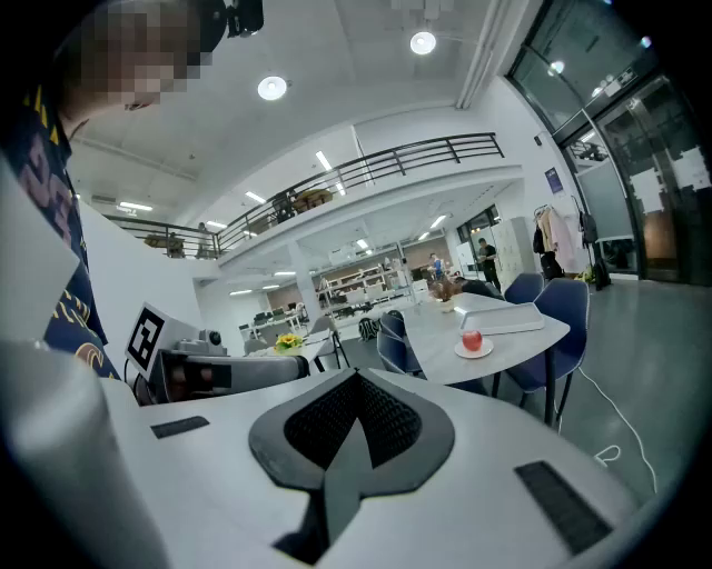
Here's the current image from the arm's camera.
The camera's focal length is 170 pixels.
### What's the depth of point (427, 200) in this frame (m)? Round it.
Around 3.7m.

### What depth does the camera see point (244, 149) at (m)? Round it.
I'd estimate 3.0m.

### How far does the camera sit from point (419, 206) (m)? Round it.
Its depth is about 3.9m.

### closer to camera: point (458, 377) or point (387, 186)?
Point (458, 377), I think.

### dist point (387, 186) to point (302, 152) (m)? Round it.
3.6m or so.

